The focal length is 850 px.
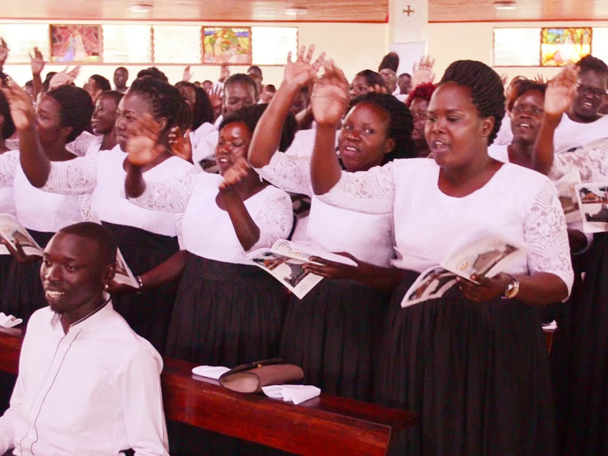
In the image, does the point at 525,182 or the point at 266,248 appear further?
the point at 266,248

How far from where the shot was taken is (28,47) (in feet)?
56.5

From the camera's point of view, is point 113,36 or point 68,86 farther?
point 113,36

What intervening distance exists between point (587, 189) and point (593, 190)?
24mm

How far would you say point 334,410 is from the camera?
2.62 meters

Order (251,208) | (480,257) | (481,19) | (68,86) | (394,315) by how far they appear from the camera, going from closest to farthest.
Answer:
(480,257), (394,315), (251,208), (68,86), (481,19)

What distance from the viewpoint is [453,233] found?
263 centimetres

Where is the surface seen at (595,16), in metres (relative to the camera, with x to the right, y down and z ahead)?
(5.50, -3.99, 15.87)

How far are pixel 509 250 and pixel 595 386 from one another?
166cm

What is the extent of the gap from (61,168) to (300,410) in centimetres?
202

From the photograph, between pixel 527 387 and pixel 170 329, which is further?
pixel 170 329

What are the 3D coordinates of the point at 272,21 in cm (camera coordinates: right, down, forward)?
(-65, -421, 1733)

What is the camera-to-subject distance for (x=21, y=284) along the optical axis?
14.0 ft

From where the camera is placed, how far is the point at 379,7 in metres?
15.2

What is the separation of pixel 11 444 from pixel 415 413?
1.35 metres

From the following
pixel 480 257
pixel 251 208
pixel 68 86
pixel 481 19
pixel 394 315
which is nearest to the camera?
pixel 480 257

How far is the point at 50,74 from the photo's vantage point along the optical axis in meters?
9.45

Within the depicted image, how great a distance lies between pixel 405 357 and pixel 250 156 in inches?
39.6

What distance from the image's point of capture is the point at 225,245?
355 cm

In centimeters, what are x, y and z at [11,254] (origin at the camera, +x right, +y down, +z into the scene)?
(-131, 12, 387)

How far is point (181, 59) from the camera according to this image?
1748 cm

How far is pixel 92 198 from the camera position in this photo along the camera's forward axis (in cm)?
416

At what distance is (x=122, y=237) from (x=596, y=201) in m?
2.12
